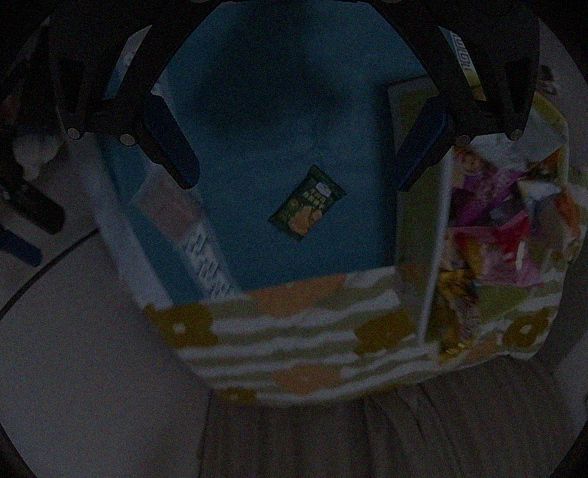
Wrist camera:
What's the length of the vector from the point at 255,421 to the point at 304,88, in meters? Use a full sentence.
Between the point at 255,421 and the point at 304,88, the distance is 1.438m.
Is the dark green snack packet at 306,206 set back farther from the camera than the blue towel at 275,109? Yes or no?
yes
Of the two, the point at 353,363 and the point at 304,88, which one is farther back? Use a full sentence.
Of the pair the point at 353,363 and the point at 304,88, the one farther out is the point at 353,363.
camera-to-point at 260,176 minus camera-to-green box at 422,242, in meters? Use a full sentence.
Measured from the camera, the point at 260,176 sits behind the green box at 422,242 by 0.059m.
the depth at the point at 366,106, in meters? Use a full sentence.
The point at 366,106 sits 0.207m from the camera.
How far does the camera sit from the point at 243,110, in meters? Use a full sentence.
From the viewpoint of this photo, the point at 243,110 is 0.214m away.
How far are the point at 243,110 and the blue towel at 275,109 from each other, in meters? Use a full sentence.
In the real scene, the point at 243,110 and the blue towel at 275,109 are separated by 0.036m, point to point.
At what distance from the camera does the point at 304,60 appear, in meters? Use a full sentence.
The point at 304,60 sits 0.181m from the camera.
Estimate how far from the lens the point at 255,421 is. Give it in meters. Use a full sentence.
Relative to the camera, the point at 255,421 sits at a depth of 1.031m.
